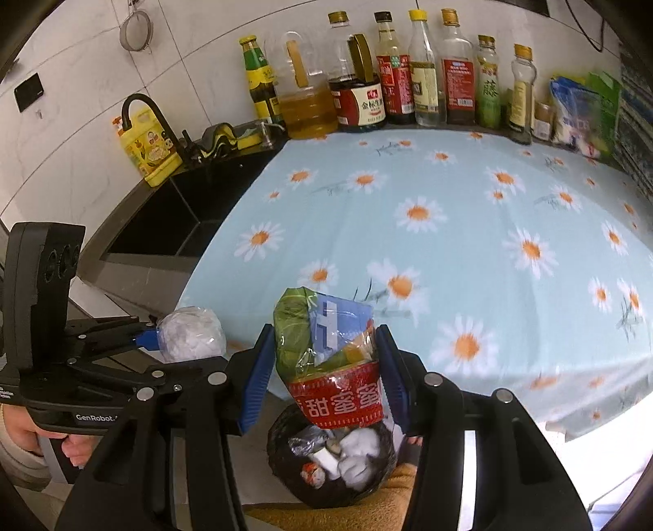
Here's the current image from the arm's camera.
<question>Which has the larger distance to the camera, the black sink at 180,213 or the crumpled snack wrapper at 331,360?</question>
<answer>The black sink</answer>
<question>I'd like the distance from the camera to the black-lined trash bin at 286,470. (in centimeters)</question>
<answer>Approximately 39.9cm</answer>
<question>Estimate the distance from the camera to pixel 161,340. (in centimeters)</question>
<answer>Approximately 14.4cm</answer>
